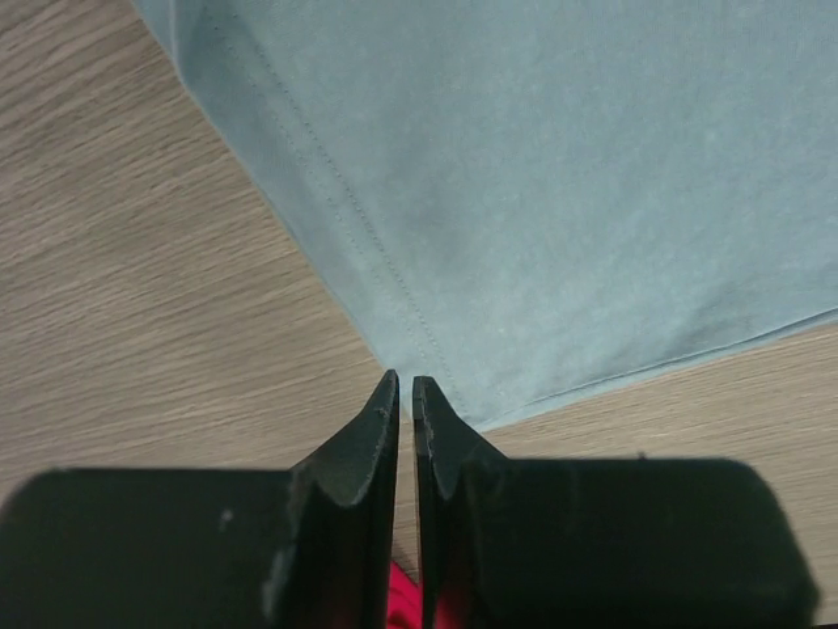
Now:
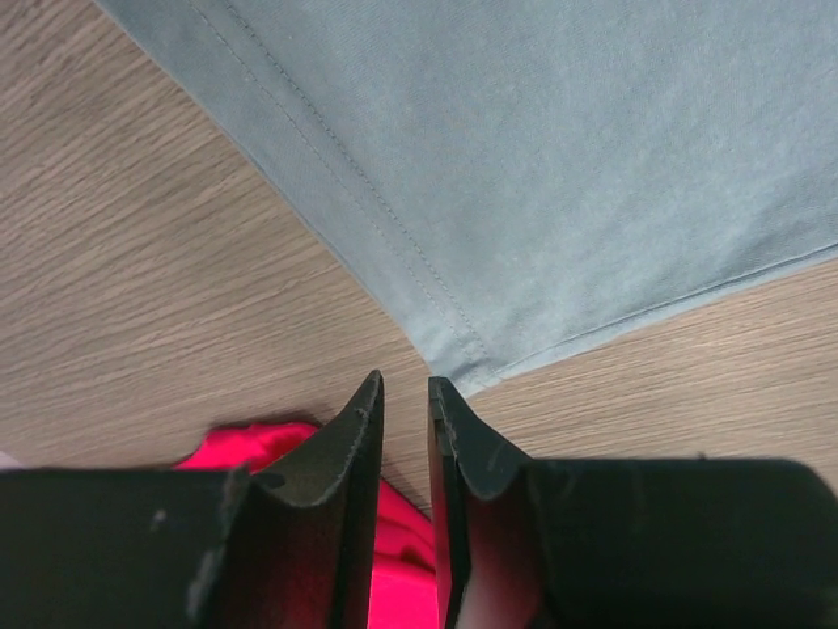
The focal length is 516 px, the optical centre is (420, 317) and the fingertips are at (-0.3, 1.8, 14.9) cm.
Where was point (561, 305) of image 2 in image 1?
[535, 371]
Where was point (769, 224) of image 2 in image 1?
[702, 319]
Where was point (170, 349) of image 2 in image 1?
[200, 420]
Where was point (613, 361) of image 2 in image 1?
[577, 425]
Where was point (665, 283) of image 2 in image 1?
[621, 359]
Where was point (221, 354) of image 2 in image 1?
[248, 427]
